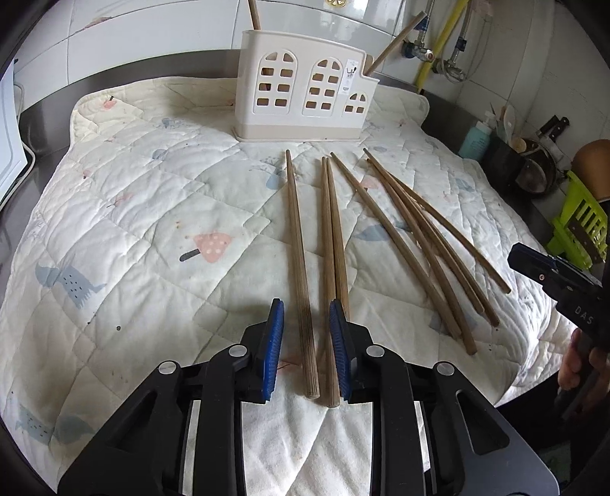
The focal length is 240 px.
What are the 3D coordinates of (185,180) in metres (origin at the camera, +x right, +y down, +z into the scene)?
(-0.115, -0.062, 0.193)

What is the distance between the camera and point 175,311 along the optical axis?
0.12 m

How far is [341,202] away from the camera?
8.45 inches

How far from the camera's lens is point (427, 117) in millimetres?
524

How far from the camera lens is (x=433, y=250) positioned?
0.20 m

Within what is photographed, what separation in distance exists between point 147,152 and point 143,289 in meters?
0.20

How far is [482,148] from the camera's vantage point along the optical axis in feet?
1.46

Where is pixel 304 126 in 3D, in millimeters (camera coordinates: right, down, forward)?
(-5, -156, 280)

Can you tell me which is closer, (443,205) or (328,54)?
(328,54)

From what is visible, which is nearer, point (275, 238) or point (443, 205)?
point (275, 238)

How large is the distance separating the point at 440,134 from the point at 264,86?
611mm

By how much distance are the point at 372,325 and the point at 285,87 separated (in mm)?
261

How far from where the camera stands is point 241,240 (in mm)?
161

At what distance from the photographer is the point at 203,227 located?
0.527ft

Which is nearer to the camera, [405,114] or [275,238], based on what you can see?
[275,238]

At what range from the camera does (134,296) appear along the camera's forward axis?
0.371ft

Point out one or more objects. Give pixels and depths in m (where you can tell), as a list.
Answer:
- white plastic utensil holder (301, 88): 0.236 m
- quilted mat (134, 214): 0.154 m
- green rack (574, 189)

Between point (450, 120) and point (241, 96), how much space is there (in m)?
0.65
